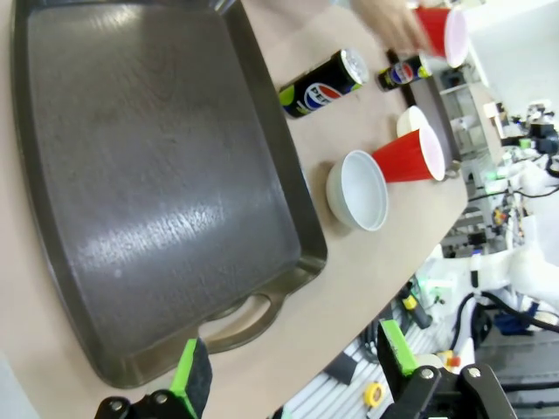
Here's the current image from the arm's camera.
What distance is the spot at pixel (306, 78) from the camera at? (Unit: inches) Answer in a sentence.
The spot at pixel (306, 78) is at a depth of 14.4 inches.
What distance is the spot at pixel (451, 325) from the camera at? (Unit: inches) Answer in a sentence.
The spot at pixel (451, 325) is at a depth of 43.0 inches.
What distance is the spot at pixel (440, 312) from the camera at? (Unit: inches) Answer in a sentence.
The spot at pixel (440, 312) is at a depth of 37.7 inches.
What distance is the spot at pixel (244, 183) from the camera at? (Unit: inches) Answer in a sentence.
The spot at pixel (244, 183) is at a depth of 13.8 inches.
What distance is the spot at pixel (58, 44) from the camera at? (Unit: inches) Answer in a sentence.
The spot at pixel (58, 44) is at a depth of 8.6 inches.
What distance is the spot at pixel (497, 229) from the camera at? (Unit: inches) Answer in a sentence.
The spot at pixel (497, 229) is at a depth of 91.6 inches.
